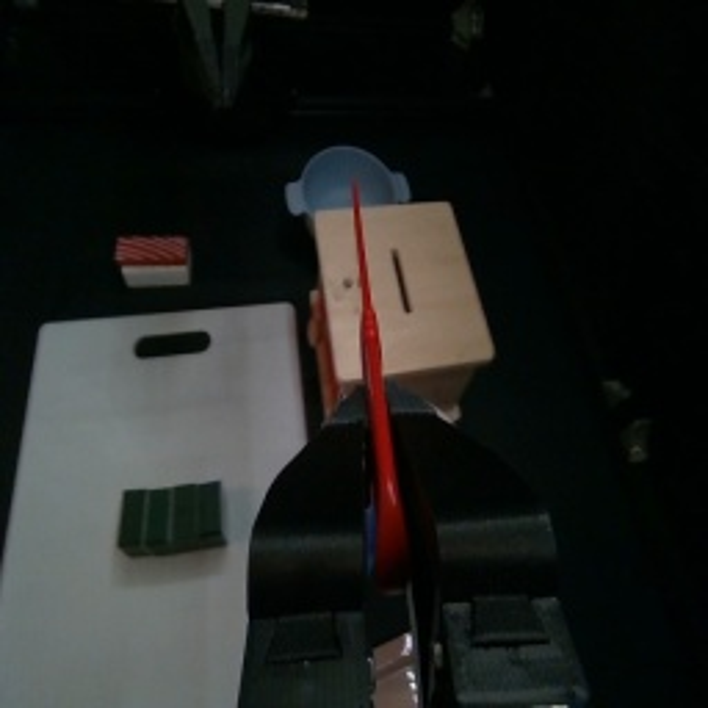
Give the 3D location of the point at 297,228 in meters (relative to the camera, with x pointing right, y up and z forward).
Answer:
(-0.078, 0.124, 0.566)

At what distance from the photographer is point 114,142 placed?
600mm

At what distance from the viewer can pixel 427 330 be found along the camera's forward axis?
0.383 metres

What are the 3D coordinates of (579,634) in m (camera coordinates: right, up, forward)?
(0.205, -0.193, 0.395)

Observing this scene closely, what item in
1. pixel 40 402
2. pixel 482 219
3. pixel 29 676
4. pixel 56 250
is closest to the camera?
pixel 29 676

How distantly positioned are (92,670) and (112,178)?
1.461ft

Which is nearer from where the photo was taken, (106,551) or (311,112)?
(106,551)

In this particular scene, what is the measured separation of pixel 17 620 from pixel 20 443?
0.410ft

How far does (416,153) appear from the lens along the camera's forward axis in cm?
66.0

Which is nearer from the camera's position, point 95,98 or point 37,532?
point 37,532

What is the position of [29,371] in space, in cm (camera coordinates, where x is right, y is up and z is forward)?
(-34.0, -1.3, 44.4)

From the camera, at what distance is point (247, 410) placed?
45.1cm

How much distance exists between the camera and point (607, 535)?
1.444 ft

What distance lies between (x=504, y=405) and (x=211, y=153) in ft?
1.540

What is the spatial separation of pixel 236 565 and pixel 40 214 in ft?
1.379

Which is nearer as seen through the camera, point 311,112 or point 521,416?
point 521,416

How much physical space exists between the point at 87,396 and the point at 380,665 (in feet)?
1.139

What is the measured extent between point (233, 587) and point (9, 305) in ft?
1.153

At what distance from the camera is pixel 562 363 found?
1.721 feet

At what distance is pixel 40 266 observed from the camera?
1.640 feet

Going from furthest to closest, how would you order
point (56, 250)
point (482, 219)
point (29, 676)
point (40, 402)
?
point (482, 219) → point (56, 250) → point (40, 402) → point (29, 676)

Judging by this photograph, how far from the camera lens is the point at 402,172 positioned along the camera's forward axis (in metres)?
0.636

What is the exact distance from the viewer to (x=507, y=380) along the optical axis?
50.5cm
